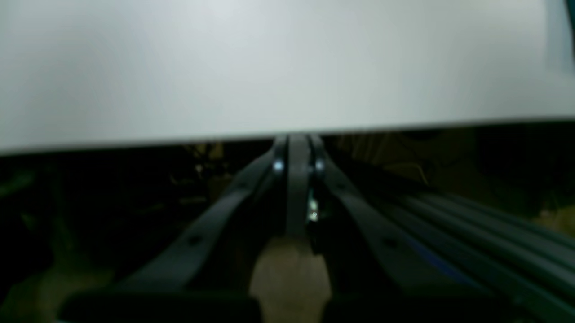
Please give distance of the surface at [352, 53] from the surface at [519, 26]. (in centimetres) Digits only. 10
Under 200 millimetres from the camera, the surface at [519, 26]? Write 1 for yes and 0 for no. 1
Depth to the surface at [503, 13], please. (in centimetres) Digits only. 12
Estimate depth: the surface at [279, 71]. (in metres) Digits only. 0.11
